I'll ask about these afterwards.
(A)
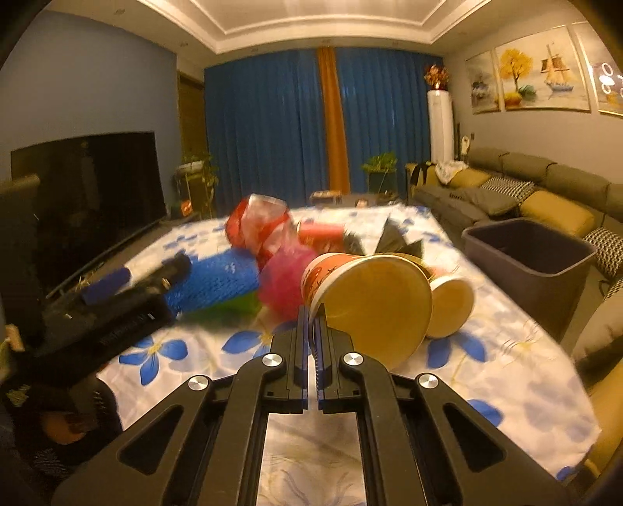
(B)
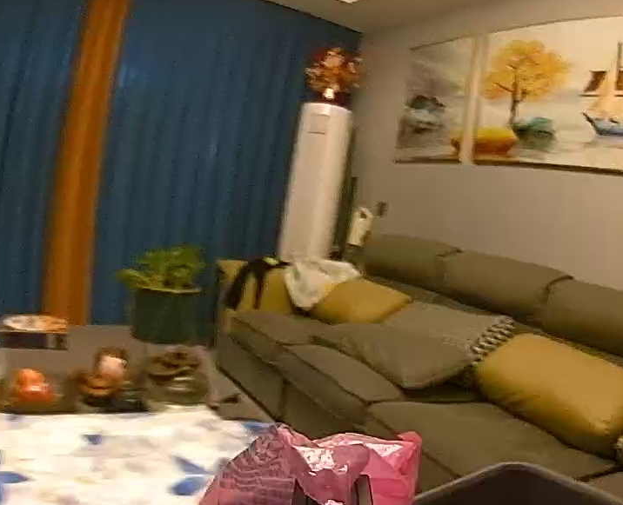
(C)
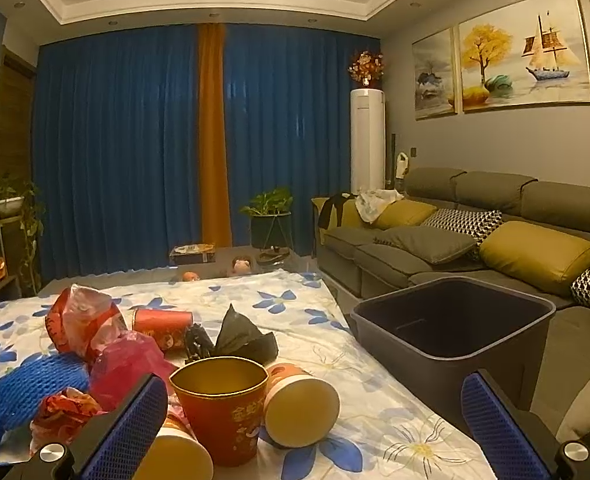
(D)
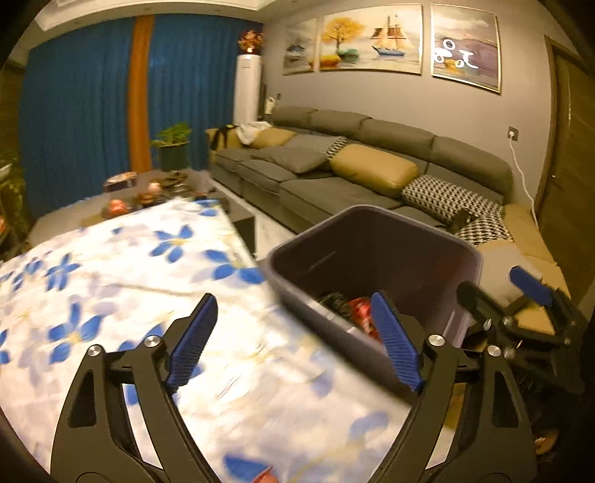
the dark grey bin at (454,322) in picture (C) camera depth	575 mm
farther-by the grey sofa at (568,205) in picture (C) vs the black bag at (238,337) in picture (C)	1140 mm
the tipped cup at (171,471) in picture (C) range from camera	215 mm
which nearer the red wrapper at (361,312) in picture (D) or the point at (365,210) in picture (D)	The red wrapper at (361,312) in picture (D)
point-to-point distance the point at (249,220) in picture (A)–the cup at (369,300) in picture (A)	211 mm
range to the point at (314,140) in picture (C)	3588 mm
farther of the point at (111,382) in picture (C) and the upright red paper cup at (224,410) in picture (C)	The point at (111,382) in picture (C)
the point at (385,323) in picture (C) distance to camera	548 mm
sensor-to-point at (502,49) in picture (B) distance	2643 mm
